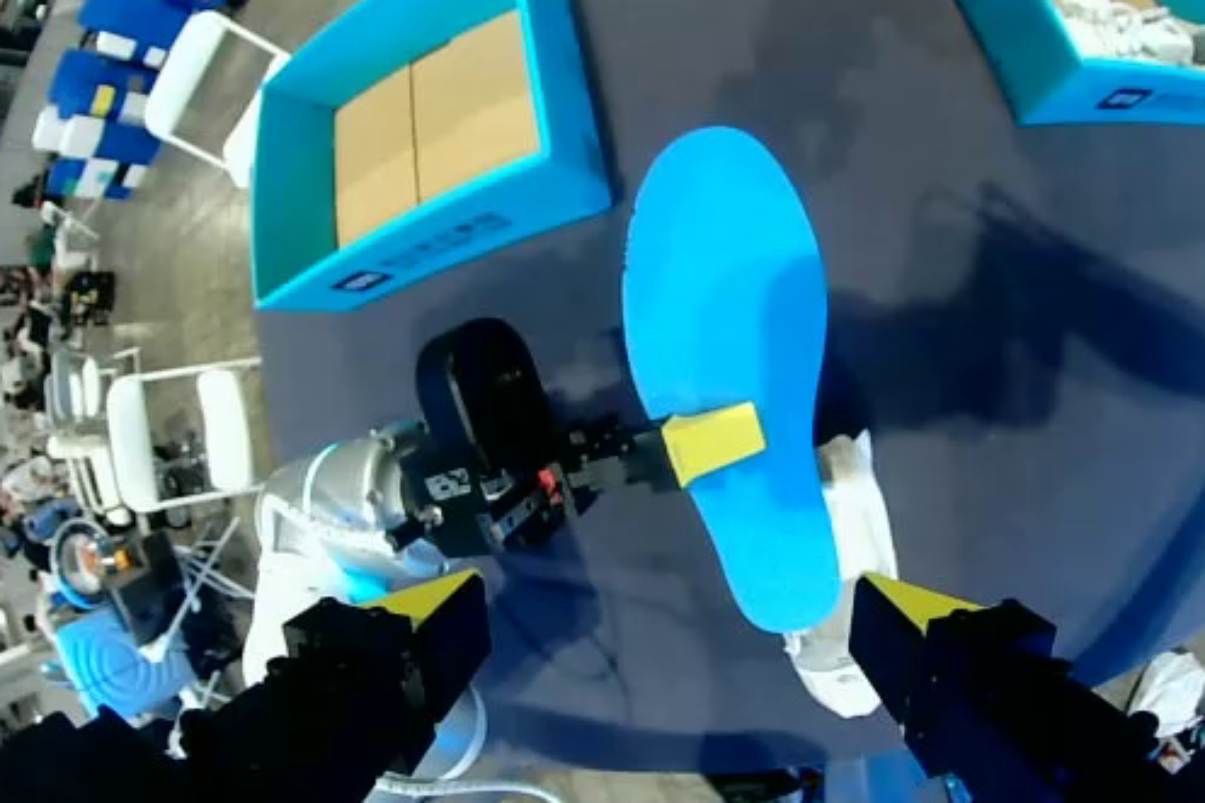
Q: Of the insole and the shoe, is the insole the one that isn't nearer the camera?
1. yes
2. no
A: 2
Q: If the arm reached for the image centre instead of the shoe, which way would it need to shift to reach the shoe, left or right?
1. right
2. left
A: 1
Q: To centre the shoe in the photo, should the camera be panned right or left?
1. right
2. left
A: 1
